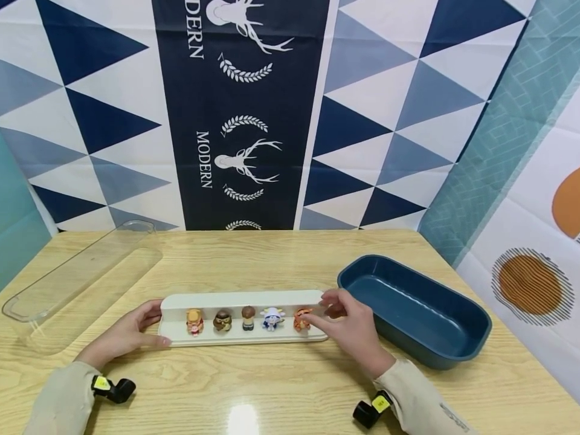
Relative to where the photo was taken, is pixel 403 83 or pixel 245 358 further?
pixel 403 83

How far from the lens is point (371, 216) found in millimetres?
811

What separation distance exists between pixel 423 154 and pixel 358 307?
0.447 m

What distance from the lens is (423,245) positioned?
0.809 metres

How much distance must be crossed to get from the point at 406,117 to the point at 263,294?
1.672 ft

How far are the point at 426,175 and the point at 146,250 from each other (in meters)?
0.721

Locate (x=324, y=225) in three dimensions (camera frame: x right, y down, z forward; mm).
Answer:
(97, 26, 833)

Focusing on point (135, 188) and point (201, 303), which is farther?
point (135, 188)

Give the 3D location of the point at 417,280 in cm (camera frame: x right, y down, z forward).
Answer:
(25.6, 14.2, 61.4)

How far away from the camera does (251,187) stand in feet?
2.343

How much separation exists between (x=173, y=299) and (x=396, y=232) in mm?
630

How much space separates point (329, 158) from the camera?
683 mm

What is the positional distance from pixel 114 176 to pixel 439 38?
0.737m

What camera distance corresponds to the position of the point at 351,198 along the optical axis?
0.760m

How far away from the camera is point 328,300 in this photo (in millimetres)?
496

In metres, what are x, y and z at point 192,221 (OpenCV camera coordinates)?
(-0.267, 0.013, 0.757)

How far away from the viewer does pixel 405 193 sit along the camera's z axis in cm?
76.8

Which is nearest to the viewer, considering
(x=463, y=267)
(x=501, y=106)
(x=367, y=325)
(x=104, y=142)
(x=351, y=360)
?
(x=367, y=325)

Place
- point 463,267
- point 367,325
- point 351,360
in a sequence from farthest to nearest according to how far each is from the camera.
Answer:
point 463,267
point 351,360
point 367,325

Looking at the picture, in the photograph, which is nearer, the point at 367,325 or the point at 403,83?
the point at 367,325

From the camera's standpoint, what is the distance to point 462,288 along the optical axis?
0.645 metres

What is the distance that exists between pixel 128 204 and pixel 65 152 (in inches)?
7.18

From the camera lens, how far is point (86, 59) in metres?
0.477
